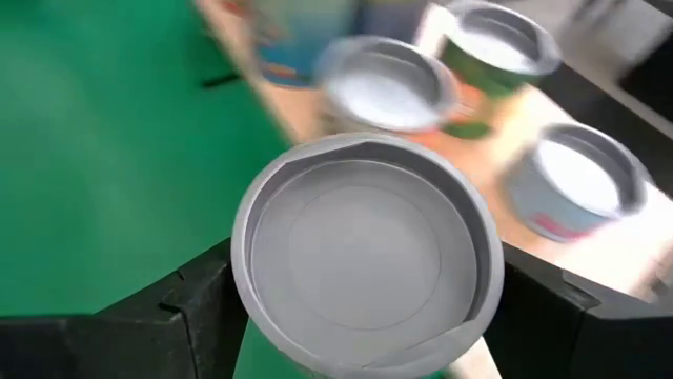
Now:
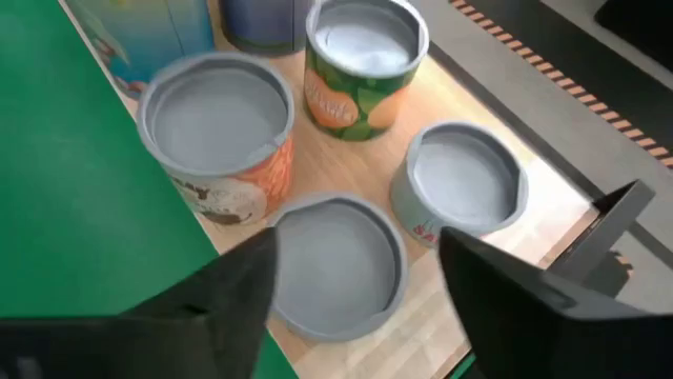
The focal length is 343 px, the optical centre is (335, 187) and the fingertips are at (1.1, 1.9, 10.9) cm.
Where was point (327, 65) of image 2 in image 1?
[468, 58]
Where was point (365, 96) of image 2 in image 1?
[495, 89]
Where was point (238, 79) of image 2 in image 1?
[395, 65]
